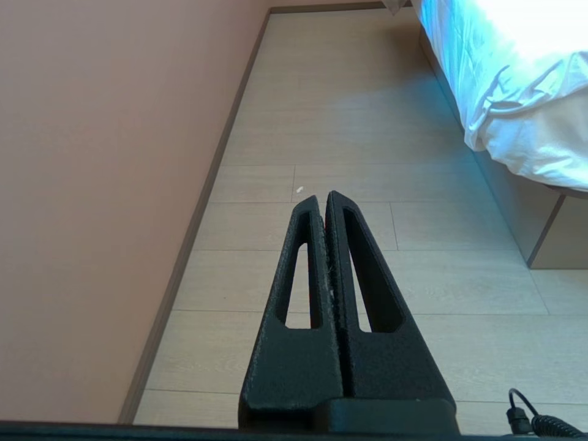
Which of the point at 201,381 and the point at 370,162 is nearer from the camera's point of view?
the point at 201,381

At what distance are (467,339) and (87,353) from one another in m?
0.753

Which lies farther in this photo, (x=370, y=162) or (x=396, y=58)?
(x=396, y=58)

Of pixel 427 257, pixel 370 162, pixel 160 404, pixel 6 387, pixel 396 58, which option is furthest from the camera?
pixel 396 58

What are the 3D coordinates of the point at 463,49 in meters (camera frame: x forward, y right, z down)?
(0.915, 0.385, -0.390)

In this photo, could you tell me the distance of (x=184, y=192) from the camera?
42.29 inches

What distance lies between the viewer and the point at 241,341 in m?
0.898

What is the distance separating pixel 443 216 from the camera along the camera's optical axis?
1139 mm

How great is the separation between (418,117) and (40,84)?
1.302 metres

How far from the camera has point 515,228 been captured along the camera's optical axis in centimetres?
103.6

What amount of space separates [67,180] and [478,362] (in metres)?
0.841

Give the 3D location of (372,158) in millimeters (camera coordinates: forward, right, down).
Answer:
(1356, 262, -207)

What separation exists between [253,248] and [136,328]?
386mm

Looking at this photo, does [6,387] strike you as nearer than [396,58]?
Yes

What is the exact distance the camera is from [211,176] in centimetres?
128.7

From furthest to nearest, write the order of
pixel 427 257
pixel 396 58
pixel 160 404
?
pixel 396 58 > pixel 427 257 > pixel 160 404

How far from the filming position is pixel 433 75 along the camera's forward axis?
177.5 centimetres

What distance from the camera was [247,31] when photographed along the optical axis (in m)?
1.868

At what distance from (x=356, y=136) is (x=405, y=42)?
0.923 meters

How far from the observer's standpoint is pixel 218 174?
4.431 ft

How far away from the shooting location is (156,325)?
885 mm

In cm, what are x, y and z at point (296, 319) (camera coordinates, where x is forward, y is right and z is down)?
(93.0, 0.5, 23.2)

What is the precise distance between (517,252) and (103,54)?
1039mm
